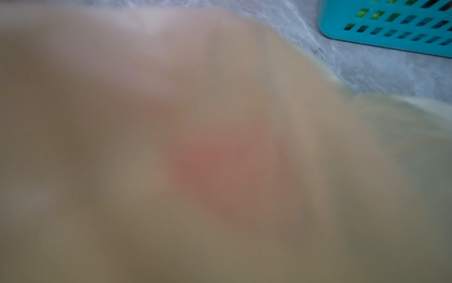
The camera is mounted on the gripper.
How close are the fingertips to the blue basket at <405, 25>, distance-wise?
18.9 centimetres
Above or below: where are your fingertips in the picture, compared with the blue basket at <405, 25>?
below
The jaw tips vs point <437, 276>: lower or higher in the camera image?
higher
